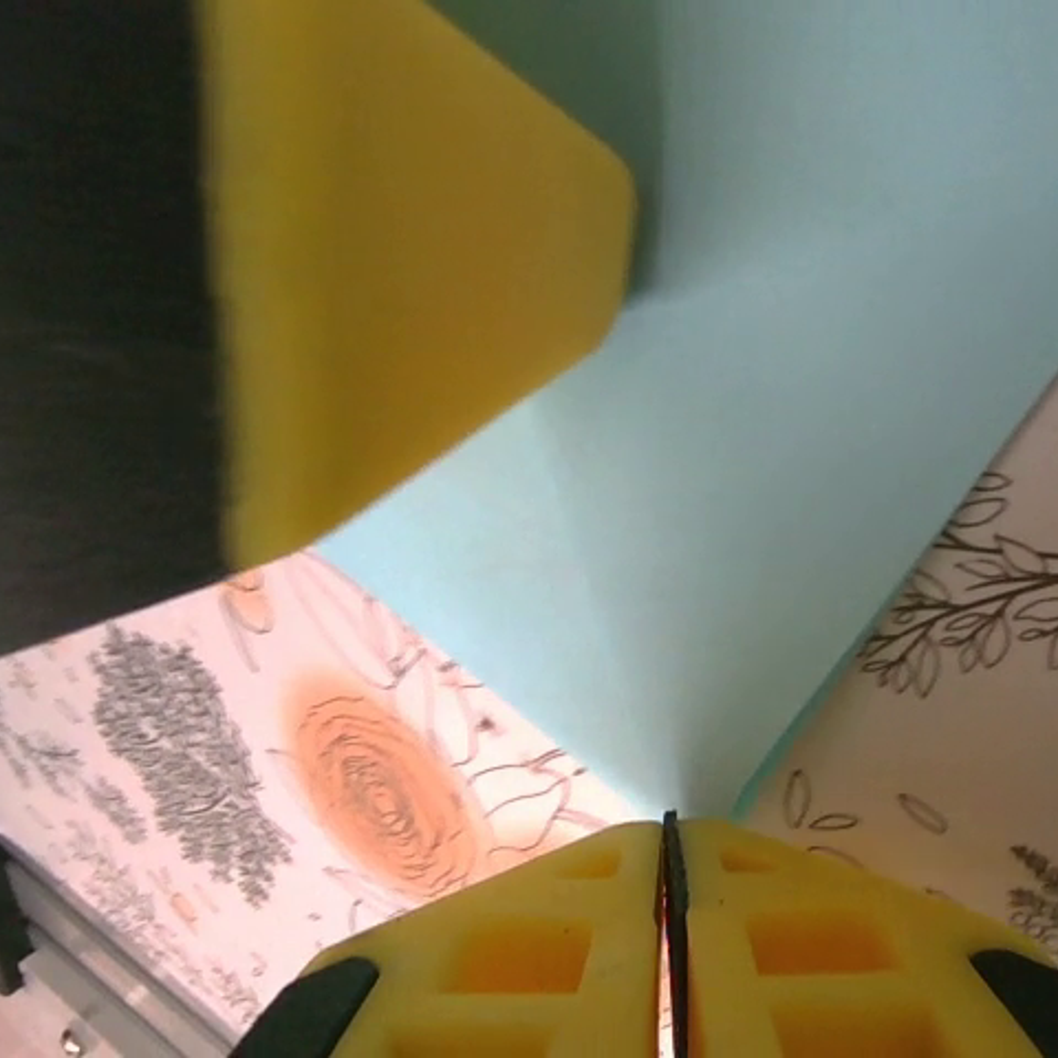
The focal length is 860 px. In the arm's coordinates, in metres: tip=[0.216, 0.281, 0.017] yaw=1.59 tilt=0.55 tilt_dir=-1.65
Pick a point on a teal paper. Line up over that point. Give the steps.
Teal paper: pixel (909, 192)
Where the gripper would land: (704, 813)
Error right in the picture ≈ 0.018 m
Error up in the picture ≈ 0.067 m
Picture right, in the arm's axes = (cos(yaw), sin(yaw)) = (cos(1.59), sin(1.59)) = (-0.019, 1.000)
Picture up, in the arm's axes = (-sin(yaw), cos(yaw)) = (-1.000, -0.019)
Move = error right × picture right + error up × picture up = 0.018 × (-0.019, 1.000) + 0.067 × (-1.000, -0.019) = (-0.067, 0.017) m
Target = tip + move = (0.216, 0.281) + (-0.067, 0.017) = (0.149, 0.298) m
Length of the move = √((-0.067)² + 0.017²) = 0.069 m
Lined up before moving (within 0.02 m)? 0.069 ≥ 0.02, so no
